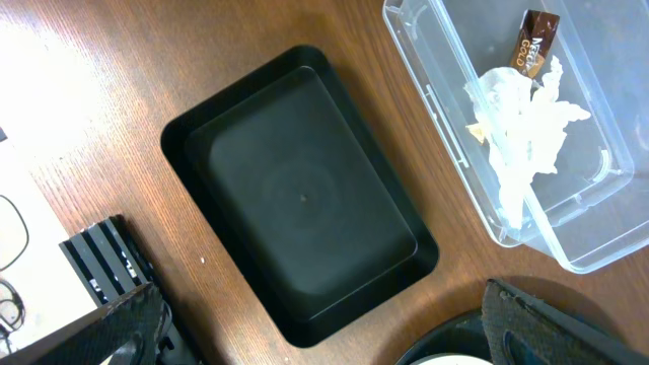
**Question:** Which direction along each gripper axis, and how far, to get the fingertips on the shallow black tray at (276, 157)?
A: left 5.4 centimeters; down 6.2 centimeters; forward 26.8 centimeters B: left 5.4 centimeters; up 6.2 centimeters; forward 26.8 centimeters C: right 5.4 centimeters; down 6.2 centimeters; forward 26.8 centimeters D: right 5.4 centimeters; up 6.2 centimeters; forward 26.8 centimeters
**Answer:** A: left 5.4 centimeters; down 6.2 centimeters; forward 26.8 centimeters

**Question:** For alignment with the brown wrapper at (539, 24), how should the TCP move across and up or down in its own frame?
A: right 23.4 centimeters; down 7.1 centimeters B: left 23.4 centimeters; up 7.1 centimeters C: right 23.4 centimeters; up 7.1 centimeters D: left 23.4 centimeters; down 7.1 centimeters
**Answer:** C: right 23.4 centimeters; up 7.1 centimeters

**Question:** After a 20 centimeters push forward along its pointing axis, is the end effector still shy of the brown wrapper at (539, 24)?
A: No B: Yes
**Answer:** B: Yes

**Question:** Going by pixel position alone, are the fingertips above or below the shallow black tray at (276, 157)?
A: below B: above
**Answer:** A: below

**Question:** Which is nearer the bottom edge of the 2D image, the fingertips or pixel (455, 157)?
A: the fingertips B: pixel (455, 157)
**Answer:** A: the fingertips

